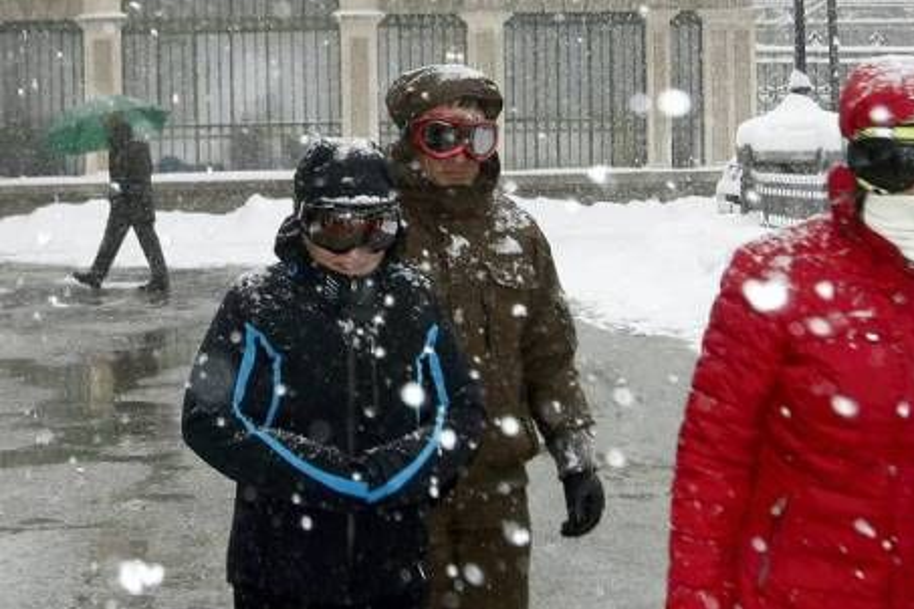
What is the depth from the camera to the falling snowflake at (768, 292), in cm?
302.5
